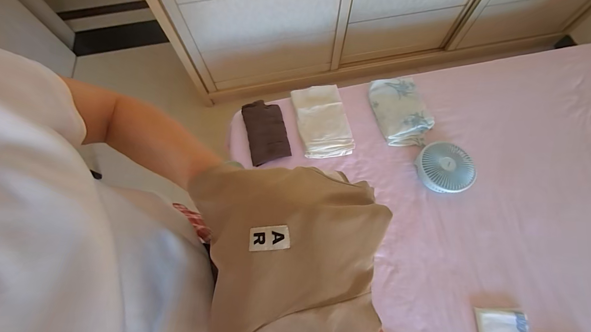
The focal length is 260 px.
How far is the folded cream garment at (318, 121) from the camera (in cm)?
97.9
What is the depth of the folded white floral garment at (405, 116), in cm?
97.7
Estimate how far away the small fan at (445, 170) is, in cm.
89.1
